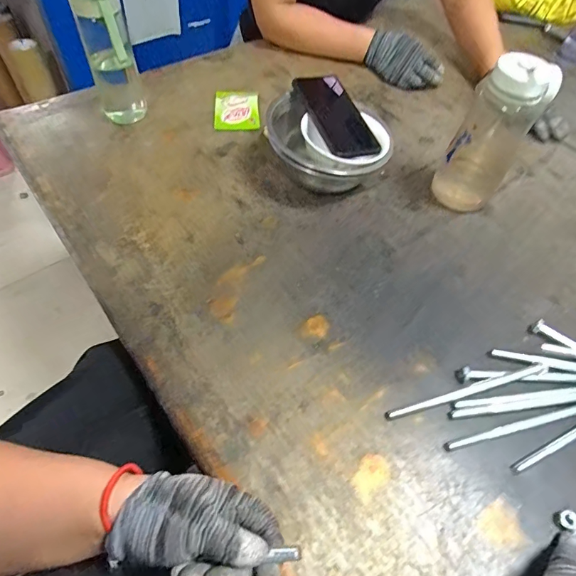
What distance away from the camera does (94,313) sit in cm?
137.4

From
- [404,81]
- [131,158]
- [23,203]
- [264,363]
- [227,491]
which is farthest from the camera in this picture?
[23,203]

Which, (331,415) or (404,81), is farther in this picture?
(404,81)

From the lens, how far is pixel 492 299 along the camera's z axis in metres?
0.537

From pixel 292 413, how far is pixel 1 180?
1773 millimetres

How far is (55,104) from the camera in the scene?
27.48 inches

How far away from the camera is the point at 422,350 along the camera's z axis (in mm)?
479

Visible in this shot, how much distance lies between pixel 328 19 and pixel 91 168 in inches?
24.01

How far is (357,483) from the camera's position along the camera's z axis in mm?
392

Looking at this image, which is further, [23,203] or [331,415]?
[23,203]

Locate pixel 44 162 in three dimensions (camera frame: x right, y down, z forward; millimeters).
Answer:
(-378, -195, 628)

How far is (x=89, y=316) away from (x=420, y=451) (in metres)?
1.255

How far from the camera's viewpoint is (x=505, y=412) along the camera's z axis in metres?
0.437

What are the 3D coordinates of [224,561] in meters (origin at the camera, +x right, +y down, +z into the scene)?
(-0.045, 0.192, 0.285)

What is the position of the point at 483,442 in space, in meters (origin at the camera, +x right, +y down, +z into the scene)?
(0.204, 0.161, 0.422)

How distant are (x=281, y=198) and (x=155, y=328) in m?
0.275

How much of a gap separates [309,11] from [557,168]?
590mm

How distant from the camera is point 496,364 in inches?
18.66

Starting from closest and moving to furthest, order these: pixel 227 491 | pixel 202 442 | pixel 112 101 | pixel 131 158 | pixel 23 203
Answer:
pixel 227 491
pixel 202 442
pixel 131 158
pixel 112 101
pixel 23 203

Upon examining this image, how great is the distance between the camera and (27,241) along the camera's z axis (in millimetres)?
1474

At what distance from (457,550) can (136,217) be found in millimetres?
539

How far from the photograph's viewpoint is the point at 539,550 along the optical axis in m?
0.370

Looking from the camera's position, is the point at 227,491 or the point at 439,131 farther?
the point at 439,131
